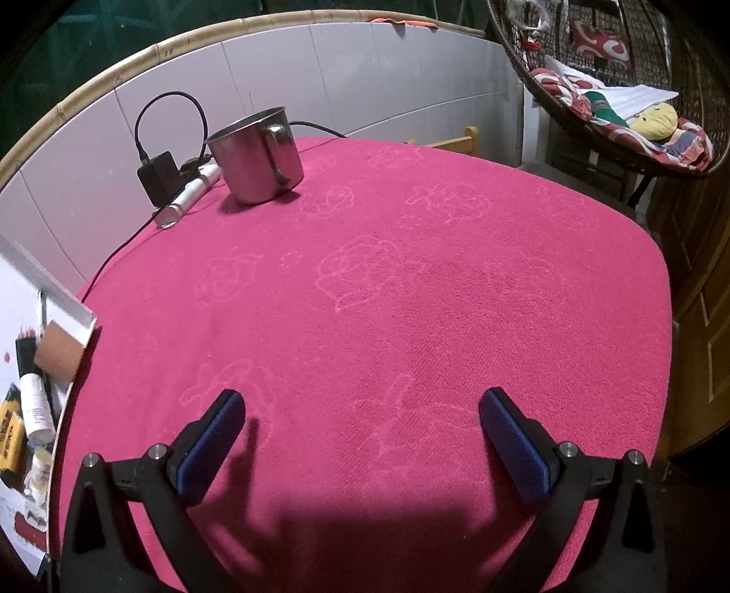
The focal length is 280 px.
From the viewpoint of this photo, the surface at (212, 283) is 202 mm away.
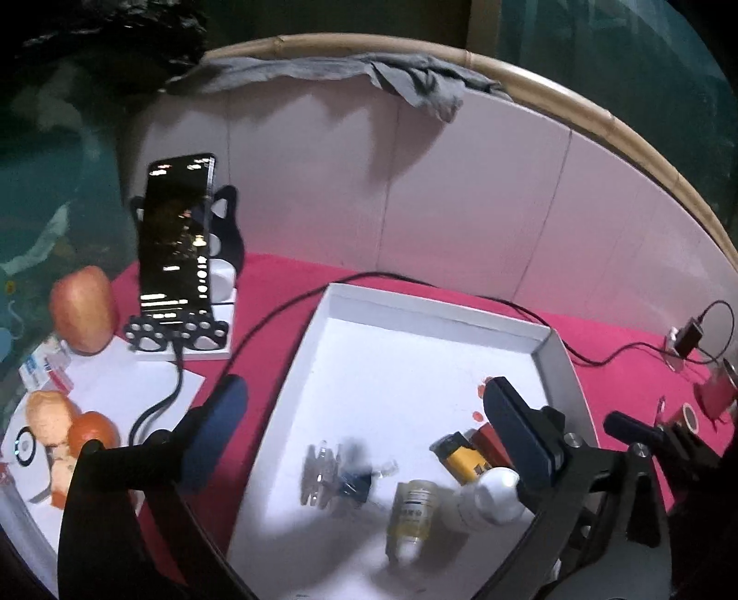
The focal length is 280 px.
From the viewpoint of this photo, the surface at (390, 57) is 209 mm away.
